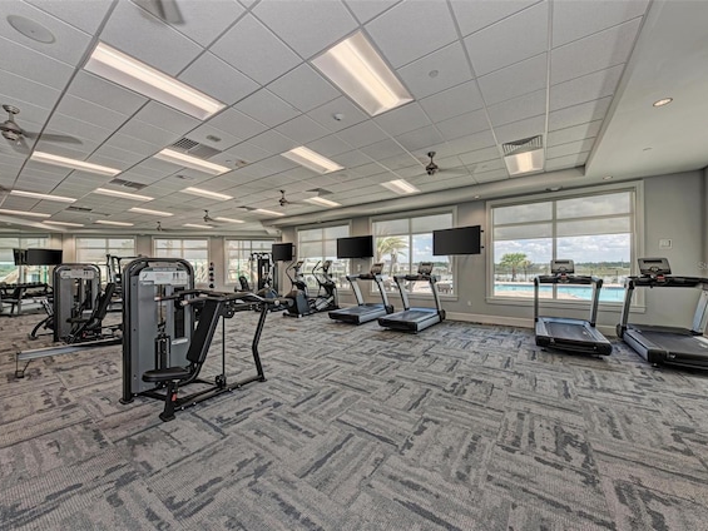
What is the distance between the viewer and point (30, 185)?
246 inches

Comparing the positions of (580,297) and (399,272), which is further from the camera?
(399,272)

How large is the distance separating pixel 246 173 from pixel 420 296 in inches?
213

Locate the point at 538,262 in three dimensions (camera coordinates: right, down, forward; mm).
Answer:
(4130, -75, 6842)

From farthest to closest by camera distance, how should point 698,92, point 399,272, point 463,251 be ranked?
point 399,272 > point 463,251 > point 698,92

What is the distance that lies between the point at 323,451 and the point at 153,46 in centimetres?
355

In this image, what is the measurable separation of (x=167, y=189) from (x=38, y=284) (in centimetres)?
565

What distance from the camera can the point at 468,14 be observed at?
87.8 inches

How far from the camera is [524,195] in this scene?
273 inches

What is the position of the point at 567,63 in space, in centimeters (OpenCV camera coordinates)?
(194, -186, 279)

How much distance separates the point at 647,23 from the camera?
7.40ft

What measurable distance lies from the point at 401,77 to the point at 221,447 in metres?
3.65

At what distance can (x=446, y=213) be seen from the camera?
8.01 m

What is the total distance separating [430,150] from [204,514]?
502 cm

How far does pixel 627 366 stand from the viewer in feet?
13.3

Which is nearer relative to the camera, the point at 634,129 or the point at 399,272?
the point at 634,129

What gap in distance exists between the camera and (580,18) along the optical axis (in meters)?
2.28

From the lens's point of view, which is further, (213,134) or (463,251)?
(463,251)

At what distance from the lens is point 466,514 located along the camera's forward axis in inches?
64.3

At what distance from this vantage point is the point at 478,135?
4344 millimetres

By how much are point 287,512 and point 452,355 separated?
3413 mm

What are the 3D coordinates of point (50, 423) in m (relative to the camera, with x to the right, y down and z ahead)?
(-2.63, 1.37, 2.44)

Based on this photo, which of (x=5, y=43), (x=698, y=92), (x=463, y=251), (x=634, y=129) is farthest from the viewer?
(x=463, y=251)
